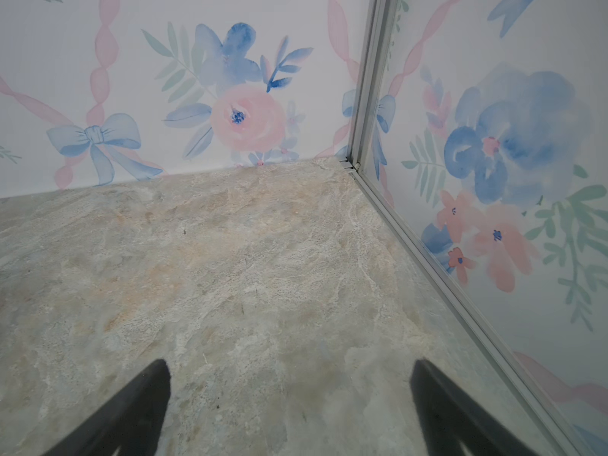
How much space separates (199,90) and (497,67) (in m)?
0.43

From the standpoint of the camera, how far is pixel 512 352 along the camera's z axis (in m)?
0.30

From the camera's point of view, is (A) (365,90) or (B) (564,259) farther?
(A) (365,90)

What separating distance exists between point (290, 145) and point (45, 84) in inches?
15.59

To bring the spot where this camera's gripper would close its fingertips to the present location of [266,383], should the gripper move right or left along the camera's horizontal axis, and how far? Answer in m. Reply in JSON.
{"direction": "left", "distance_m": 0.036}

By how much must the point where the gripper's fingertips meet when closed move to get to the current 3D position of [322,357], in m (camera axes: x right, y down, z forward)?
(0.019, 0.073, 0.167)

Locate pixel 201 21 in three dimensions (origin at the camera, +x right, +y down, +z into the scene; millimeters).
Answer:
(-159, -298, 393)

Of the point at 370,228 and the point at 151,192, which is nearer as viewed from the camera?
the point at 370,228

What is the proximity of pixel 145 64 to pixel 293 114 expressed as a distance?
255 mm

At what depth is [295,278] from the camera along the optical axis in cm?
33.2

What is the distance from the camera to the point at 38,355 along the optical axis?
262 mm

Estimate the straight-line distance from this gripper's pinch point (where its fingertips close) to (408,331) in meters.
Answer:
0.23

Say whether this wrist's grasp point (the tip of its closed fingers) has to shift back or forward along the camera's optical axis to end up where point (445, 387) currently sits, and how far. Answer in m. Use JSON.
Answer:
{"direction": "back", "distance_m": 0.019}

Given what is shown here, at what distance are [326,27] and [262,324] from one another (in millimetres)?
454

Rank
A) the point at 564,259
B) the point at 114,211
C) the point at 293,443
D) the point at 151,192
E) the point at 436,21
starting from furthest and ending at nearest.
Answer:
the point at 151,192, the point at 114,211, the point at 436,21, the point at 564,259, the point at 293,443

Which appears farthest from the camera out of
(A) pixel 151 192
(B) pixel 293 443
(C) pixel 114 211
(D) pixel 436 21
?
(A) pixel 151 192

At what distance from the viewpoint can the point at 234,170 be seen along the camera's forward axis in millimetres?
524

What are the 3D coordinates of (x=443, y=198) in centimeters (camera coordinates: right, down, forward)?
(20.1, -4.0, 37.1)

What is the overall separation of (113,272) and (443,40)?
52.1 cm

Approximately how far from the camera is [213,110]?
1.525 ft

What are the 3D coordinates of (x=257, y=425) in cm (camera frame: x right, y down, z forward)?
(-4.1, 16.0, 22.2)

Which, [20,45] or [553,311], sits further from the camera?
[20,45]

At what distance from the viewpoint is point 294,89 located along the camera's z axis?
0.48m

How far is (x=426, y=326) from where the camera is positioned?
0.29 meters

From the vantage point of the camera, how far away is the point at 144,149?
471 millimetres

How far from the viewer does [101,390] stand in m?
0.24

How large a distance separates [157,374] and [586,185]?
0.33 metres
